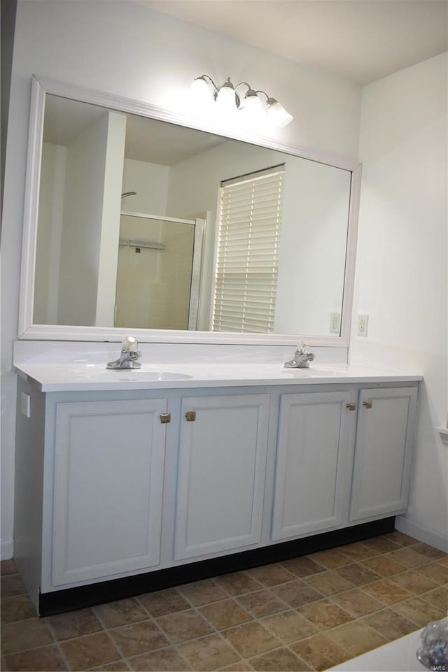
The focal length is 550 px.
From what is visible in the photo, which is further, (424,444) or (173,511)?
(424,444)

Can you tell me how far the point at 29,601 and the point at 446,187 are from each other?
2.48 m

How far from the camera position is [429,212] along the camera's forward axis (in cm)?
268

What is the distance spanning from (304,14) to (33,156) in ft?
4.23

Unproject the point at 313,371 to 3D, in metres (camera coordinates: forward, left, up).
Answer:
(2.69, -0.44, -0.17)

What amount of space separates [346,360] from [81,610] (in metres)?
1.85

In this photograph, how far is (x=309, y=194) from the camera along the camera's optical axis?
289 centimetres

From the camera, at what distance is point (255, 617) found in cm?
192

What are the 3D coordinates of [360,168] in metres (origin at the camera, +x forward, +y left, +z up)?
(3.03, -0.75, 0.92)

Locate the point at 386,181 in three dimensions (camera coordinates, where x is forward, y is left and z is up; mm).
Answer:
(2896, -856, 817)

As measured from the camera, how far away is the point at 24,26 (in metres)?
2.08

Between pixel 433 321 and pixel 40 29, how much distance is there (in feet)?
6.93

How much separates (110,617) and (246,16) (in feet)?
7.99

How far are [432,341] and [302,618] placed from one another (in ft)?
4.63

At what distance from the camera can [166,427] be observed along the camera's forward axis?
1974 millimetres

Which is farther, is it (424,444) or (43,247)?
(424,444)

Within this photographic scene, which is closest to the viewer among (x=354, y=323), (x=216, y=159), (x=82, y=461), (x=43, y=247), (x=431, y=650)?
(x=431, y=650)

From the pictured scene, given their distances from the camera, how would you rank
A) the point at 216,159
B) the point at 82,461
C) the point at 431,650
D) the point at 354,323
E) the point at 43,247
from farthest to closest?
the point at 354,323 → the point at 216,159 → the point at 43,247 → the point at 82,461 → the point at 431,650

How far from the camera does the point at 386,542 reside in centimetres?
266

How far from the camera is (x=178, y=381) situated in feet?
6.43

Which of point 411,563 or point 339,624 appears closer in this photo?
point 339,624

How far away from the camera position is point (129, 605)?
193cm

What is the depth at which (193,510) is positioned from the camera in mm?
2061
